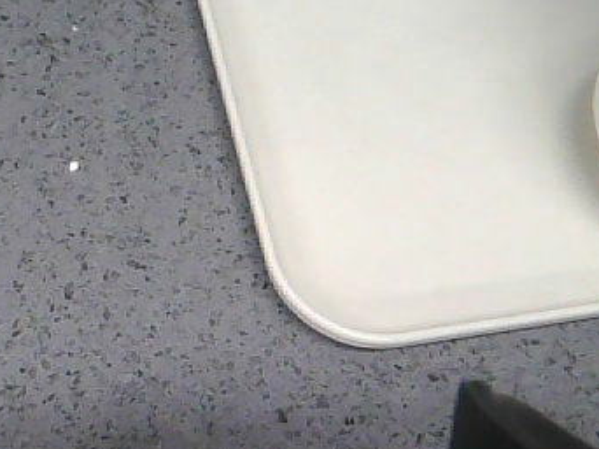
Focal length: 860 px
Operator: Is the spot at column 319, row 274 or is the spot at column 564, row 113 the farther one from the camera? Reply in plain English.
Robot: I'd go with the spot at column 564, row 113.
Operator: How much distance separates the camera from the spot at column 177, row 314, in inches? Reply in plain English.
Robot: About 10.3 in.
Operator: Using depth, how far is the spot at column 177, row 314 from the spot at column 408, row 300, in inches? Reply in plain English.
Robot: About 2.9 in.
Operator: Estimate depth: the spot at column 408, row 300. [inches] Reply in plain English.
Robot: Close to 11.0 in.
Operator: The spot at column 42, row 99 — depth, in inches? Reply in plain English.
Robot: Close to 11.5 in.
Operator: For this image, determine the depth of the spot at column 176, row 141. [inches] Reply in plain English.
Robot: Looks like 11.6 in.
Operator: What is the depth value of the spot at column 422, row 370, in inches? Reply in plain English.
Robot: Approximately 10.7 in.
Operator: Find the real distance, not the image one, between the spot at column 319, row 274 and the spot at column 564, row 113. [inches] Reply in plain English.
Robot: 4.7 in
